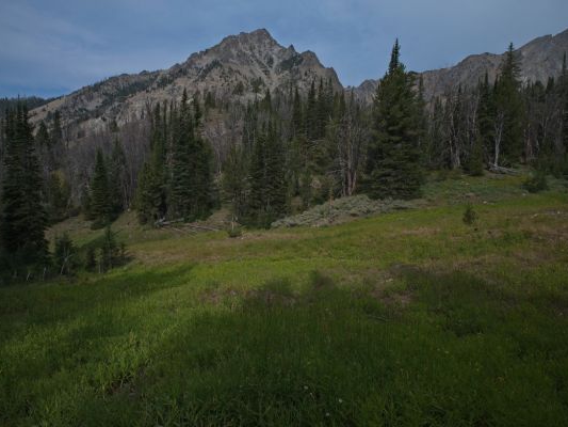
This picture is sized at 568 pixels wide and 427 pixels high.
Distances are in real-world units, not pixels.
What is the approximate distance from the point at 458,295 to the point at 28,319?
1062 cm

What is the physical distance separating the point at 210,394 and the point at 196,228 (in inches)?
1764

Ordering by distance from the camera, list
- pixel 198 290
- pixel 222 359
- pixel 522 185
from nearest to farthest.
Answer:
1. pixel 222 359
2. pixel 198 290
3. pixel 522 185

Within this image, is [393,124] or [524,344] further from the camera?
[393,124]

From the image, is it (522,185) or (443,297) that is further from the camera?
(522,185)

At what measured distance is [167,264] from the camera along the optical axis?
732 inches

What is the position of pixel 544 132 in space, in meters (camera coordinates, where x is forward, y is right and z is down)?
(57.75, 49.31, -15.28)

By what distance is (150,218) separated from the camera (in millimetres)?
57912

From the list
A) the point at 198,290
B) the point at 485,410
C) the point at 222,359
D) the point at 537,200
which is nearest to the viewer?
the point at 485,410

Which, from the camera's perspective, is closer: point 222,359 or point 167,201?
point 222,359

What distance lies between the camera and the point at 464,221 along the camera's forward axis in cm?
1889

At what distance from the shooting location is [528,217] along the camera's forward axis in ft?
58.1

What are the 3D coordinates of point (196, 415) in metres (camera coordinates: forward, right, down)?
(3.20, -0.94, 2.17)

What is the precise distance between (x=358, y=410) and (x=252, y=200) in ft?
157

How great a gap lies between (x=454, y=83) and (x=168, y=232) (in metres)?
63.4

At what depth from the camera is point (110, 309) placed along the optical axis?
24.8ft

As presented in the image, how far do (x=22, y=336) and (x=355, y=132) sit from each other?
49497 millimetres

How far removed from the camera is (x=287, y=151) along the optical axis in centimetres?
7165

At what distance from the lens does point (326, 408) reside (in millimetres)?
3407

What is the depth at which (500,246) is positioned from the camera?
1327 cm

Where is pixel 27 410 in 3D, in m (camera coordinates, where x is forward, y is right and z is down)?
(3.67, -3.21, 2.46)

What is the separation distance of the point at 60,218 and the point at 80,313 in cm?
8130

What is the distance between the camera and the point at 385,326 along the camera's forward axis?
5.78m
